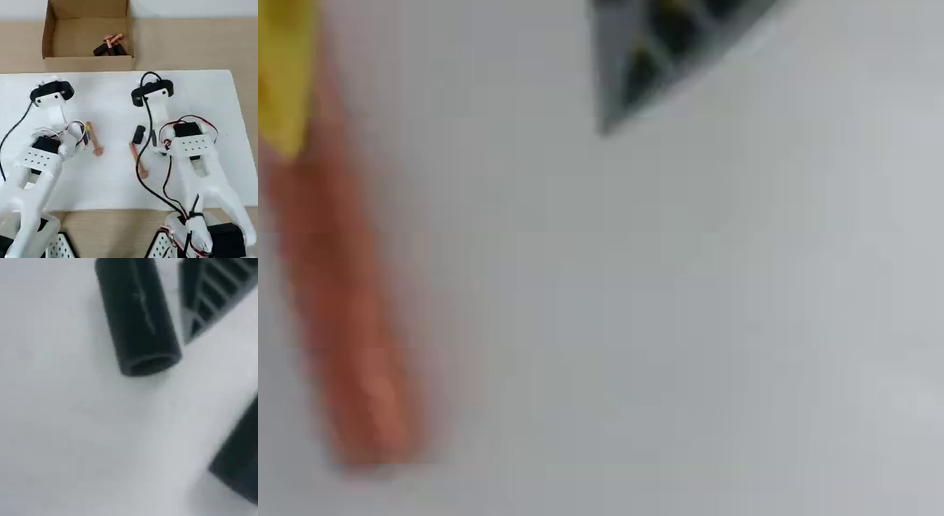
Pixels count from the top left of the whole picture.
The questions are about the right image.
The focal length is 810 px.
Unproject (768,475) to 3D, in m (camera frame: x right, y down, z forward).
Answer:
(0.036, 0.047, 0.174)

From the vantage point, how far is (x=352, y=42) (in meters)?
0.184

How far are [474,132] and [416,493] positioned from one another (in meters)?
0.079

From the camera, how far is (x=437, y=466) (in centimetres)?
16.7

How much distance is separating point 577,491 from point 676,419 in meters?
0.026

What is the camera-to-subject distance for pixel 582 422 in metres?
0.172

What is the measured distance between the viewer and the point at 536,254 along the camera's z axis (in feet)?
0.585

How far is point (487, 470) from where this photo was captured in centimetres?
16.8

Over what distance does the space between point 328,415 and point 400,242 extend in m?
0.039

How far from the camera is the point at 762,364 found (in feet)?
0.586

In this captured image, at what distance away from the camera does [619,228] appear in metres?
0.181

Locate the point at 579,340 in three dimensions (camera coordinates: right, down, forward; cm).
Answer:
(-0.5, 1.8, 17.5)

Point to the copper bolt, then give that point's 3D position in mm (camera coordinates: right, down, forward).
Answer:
(343, 309), at (-53, 11, 167)

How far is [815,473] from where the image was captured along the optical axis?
17.5 cm

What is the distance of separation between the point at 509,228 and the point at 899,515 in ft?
0.343
